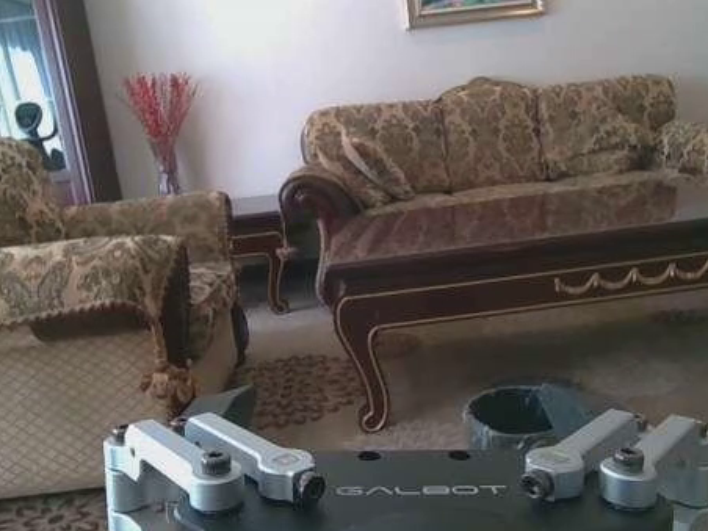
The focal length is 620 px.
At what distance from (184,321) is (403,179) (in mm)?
1642

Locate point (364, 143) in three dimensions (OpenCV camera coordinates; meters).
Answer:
(0.049, -0.568, 2.868)

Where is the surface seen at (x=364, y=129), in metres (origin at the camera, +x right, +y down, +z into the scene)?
(0.056, -0.734, 3.320)

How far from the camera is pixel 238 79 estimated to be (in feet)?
11.690

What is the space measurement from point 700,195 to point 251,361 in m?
1.737

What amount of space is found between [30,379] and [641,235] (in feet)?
5.242

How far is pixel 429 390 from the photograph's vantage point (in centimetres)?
200.0

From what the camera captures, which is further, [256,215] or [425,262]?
[256,215]

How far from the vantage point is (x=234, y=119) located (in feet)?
11.850

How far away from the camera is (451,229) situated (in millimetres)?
1925

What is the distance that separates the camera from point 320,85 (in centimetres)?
358.1

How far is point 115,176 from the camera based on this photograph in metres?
3.614

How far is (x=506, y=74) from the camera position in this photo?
3589 millimetres

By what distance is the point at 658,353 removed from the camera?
2.057 meters

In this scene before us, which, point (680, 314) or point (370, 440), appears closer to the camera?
point (370, 440)

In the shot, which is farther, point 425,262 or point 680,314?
point 680,314

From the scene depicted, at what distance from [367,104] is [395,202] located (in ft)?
2.402

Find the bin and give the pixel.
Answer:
(531, 414)
